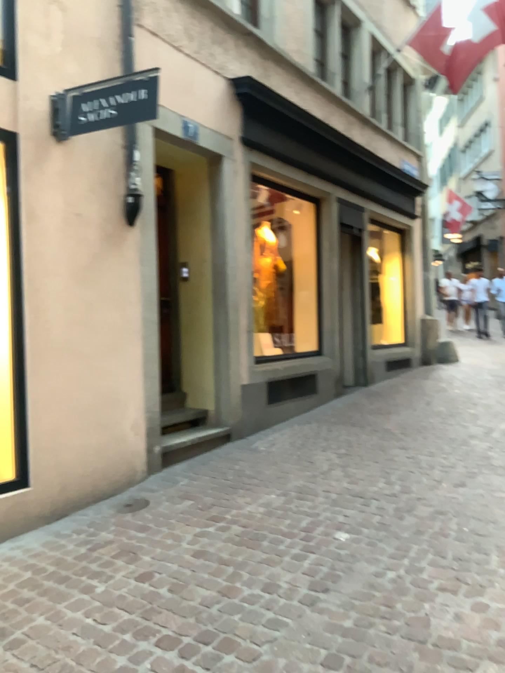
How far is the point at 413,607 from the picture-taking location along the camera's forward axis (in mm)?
2385

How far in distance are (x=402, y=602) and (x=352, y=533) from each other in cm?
76

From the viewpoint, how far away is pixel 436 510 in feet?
11.4

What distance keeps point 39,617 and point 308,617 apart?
1162 millimetres

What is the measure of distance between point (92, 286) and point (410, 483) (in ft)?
8.57

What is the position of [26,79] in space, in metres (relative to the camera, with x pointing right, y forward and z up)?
(-1.41, 3.55, 1.57)

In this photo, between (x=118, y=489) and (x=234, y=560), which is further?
(x=118, y=489)

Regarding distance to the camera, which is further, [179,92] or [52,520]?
[179,92]

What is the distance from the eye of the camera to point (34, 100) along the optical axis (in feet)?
11.8

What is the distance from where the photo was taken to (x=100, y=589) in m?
2.69

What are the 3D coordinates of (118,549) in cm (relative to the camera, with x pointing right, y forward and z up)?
(-73, 312, -122)

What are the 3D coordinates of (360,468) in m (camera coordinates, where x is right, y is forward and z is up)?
(0.84, 4.35, -1.07)

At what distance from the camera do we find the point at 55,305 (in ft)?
12.1

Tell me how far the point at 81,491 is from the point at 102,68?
2.98 m

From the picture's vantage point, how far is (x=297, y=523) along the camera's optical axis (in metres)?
3.38

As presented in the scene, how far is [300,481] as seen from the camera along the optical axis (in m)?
4.13

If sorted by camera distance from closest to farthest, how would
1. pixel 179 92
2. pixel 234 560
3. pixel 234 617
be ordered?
pixel 234 617
pixel 234 560
pixel 179 92

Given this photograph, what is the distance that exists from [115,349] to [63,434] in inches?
28.1

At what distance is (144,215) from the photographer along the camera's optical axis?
167 inches

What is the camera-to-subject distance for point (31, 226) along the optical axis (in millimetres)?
3547

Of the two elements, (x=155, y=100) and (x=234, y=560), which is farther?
(x=155, y=100)

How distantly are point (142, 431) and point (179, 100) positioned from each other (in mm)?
2568

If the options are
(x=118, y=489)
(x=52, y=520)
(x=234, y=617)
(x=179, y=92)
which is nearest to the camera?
(x=234, y=617)
